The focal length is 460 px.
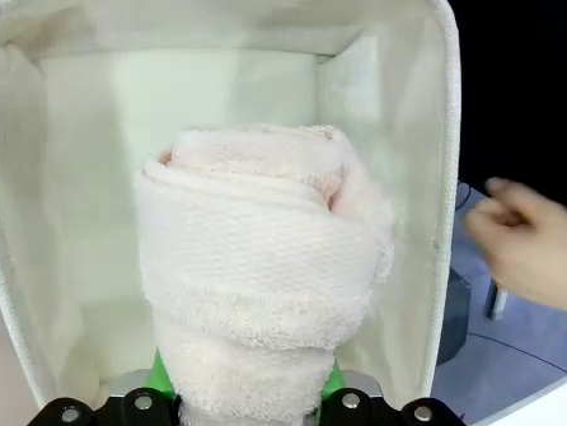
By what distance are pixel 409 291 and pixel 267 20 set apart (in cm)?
18.3

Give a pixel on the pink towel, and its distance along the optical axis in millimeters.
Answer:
(252, 249), 95 millimeters

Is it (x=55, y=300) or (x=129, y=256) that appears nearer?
(x=55, y=300)

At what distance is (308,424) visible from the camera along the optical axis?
11.2cm

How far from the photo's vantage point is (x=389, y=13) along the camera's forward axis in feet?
0.77

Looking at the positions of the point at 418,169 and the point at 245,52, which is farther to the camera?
the point at 245,52

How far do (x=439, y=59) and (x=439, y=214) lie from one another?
8.3cm

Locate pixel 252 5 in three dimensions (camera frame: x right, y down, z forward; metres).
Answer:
(-0.015, -0.106, 0.219)

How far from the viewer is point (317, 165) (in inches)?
4.19

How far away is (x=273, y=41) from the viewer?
0.28 meters

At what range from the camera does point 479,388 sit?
1630 millimetres

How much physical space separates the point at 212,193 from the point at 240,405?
0.05 meters

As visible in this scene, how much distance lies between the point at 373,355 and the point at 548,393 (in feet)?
1.61

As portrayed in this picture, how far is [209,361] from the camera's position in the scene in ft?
0.34

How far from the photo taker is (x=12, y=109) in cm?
19.9

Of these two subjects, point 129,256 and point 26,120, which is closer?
point 26,120

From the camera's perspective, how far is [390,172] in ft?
0.92

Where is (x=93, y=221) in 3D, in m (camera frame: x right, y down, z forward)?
(-0.123, 0.005, 0.283)
